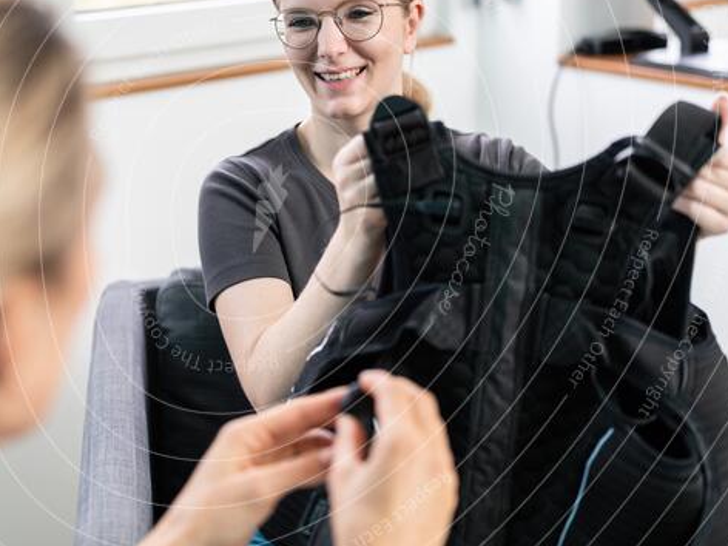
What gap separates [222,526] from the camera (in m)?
0.63

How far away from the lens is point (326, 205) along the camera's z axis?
621mm

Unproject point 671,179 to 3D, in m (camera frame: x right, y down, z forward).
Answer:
(0.17, -0.05, 0.58)

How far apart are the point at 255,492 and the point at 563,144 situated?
372mm

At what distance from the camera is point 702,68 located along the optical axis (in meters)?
0.96

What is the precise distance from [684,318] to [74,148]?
1.16 ft

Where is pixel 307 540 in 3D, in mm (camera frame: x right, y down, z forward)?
(-34, 159, 620)

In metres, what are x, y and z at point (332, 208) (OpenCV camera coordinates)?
(-0.02, -0.04, 0.61)

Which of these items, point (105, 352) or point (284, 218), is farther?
point (105, 352)

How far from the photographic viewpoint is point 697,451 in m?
0.60

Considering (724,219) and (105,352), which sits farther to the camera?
(105,352)

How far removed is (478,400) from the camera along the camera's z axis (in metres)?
0.61

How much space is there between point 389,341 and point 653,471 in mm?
159

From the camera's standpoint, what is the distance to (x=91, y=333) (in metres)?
0.83

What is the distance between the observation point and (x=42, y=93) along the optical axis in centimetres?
55

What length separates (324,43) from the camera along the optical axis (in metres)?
0.62

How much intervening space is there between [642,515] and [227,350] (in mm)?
291

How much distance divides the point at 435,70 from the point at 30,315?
328 mm

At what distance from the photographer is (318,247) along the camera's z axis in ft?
2.09

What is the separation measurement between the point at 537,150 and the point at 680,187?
6.4 inches

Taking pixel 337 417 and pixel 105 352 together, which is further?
pixel 105 352
